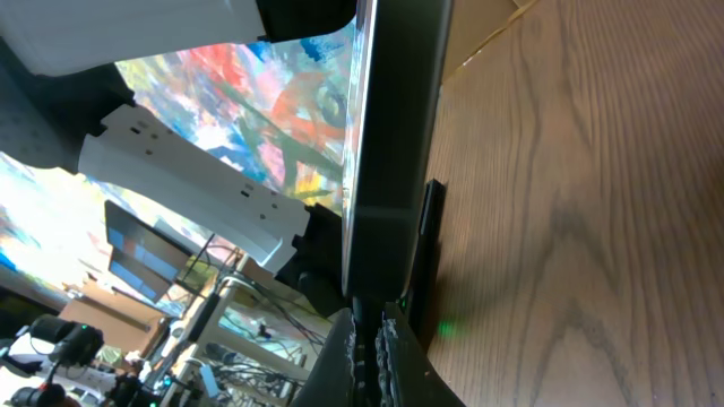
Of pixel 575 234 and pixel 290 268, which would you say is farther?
pixel 290 268

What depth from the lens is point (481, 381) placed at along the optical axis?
304mm

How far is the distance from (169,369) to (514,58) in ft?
4.791

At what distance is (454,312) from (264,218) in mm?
213

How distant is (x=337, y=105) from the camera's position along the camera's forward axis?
96.3 centimetres

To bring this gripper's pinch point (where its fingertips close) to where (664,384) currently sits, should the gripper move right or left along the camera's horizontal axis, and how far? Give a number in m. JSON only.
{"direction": "right", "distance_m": 0.172}

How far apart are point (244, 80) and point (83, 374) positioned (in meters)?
1.034

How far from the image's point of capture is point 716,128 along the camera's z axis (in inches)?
10.21

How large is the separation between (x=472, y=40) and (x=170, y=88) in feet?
2.821

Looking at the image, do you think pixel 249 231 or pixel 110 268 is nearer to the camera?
pixel 249 231

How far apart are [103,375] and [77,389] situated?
2.68 inches

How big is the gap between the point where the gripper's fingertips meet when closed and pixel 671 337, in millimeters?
223

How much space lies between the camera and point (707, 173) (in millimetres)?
247

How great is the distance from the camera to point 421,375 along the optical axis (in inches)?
2.59

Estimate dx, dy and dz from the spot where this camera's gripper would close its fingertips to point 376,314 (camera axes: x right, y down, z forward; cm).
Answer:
(0.4, -0.8, -0.8)

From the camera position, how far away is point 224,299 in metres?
1.432

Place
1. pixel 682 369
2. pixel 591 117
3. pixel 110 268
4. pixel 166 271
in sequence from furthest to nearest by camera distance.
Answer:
pixel 110 268, pixel 166 271, pixel 591 117, pixel 682 369

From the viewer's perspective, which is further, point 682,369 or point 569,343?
point 569,343

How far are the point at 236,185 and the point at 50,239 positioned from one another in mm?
3227

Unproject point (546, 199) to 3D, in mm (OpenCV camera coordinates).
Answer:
(183, -2, 355)

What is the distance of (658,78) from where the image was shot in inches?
12.77

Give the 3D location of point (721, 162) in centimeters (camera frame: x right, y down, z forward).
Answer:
(24.3, -2.7, 24.4)

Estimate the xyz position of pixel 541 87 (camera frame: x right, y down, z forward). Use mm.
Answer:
(235, -147, 470)

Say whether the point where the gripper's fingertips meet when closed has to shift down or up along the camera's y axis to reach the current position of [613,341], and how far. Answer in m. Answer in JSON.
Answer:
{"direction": "down", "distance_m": 0.056}

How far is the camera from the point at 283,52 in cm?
88.6

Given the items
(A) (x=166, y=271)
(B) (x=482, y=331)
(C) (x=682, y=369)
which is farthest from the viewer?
(A) (x=166, y=271)

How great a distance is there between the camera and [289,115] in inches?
40.78
